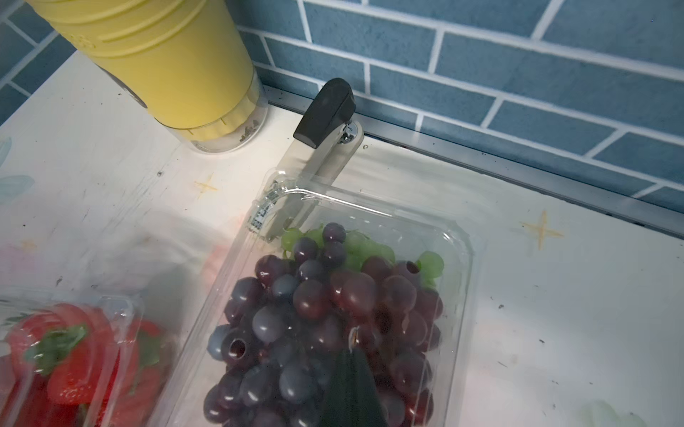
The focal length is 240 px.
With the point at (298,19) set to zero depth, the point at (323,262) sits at -6.6 cm.
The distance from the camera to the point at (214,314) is 21.3 cm.
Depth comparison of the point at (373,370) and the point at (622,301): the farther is the point at (622,301).
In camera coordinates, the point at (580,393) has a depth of 17.2 cm.
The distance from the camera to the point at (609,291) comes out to 19.2 cm.
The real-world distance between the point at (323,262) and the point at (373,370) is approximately 6.5 cm.
